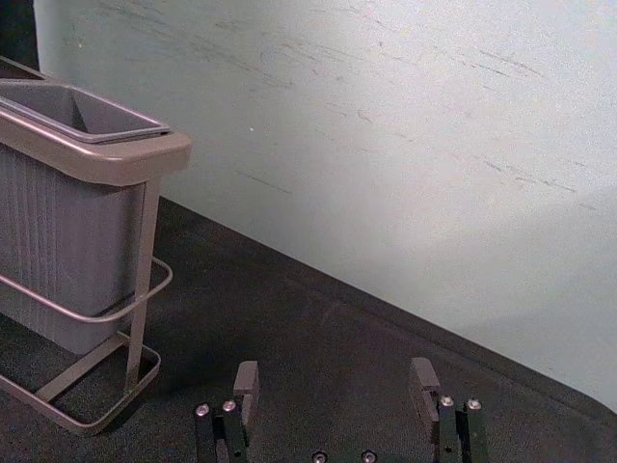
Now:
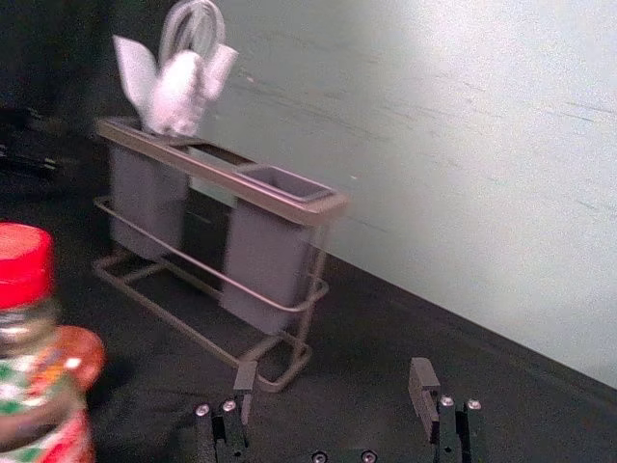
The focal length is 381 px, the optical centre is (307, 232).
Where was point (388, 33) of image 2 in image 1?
out of view
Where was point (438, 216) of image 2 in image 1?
[344, 175]
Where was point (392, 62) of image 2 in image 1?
out of view
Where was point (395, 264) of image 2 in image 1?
[299, 229]
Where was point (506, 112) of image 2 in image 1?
[419, 59]
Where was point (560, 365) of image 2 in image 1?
[467, 341]
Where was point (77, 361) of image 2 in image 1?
out of view
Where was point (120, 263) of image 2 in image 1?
out of view
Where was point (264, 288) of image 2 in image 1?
[57, 287]
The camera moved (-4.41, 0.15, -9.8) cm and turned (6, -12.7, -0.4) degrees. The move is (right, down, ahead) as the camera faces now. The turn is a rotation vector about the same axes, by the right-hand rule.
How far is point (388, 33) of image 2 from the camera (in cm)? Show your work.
In image 1: out of view, so can't triangulate
Depth by eye ≈ 72.1 cm
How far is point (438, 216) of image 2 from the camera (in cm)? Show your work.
In image 1: (344, 175)
Lens distortion: small
Corrected for the turn = (344, 175) rotated by (-6, 12.7, 0.4) degrees = (432, 214)
Parallax in x = 432 − 438 = -6 px, too small to triangulate
Depth by eye ≈ 76.6 cm
